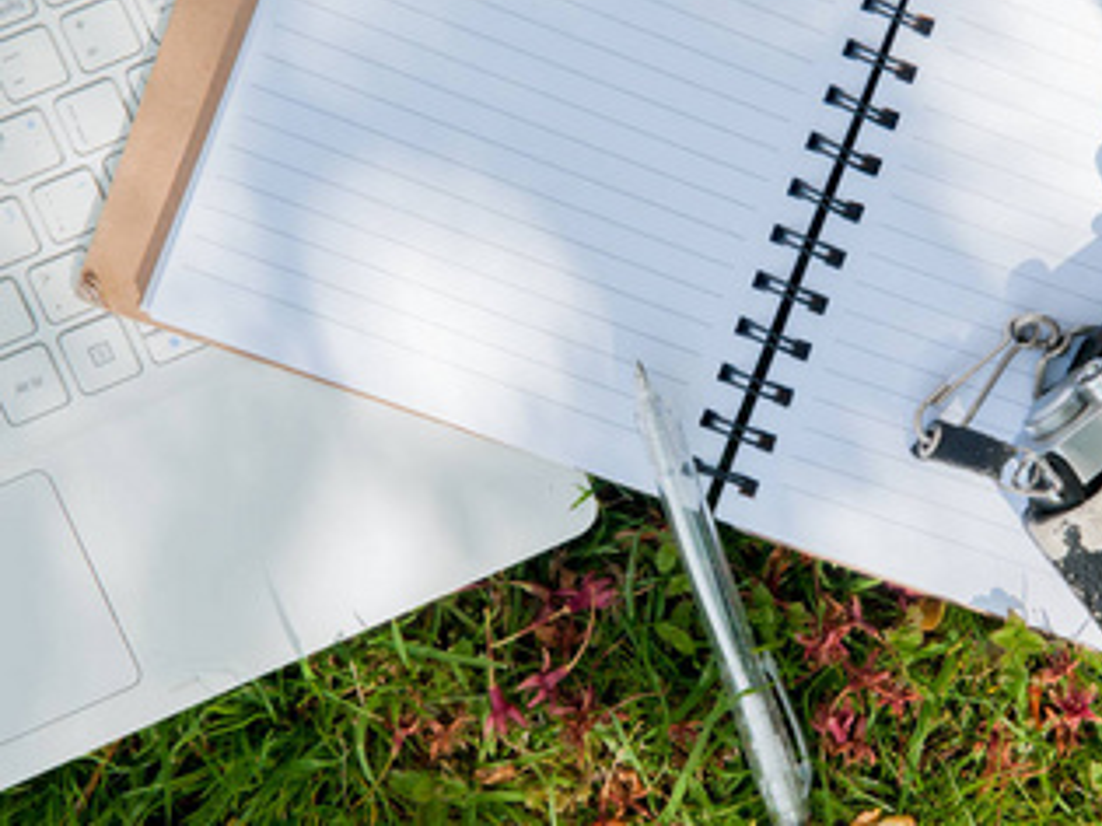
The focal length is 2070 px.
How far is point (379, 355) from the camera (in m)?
0.530
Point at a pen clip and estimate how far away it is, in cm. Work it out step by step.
Location: (788, 719)
Edges: (764, 652), (806, 796)
Size in pixels = √((806 − 764)² + (796 − 652)²) = 150 px
Actual size ≈ 4.0 cm
Distance = focal length × actual size / size in pixels = 2070 × 4.0 / 150 = 55.2 cm
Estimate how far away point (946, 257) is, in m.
0.536
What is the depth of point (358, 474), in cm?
53.8
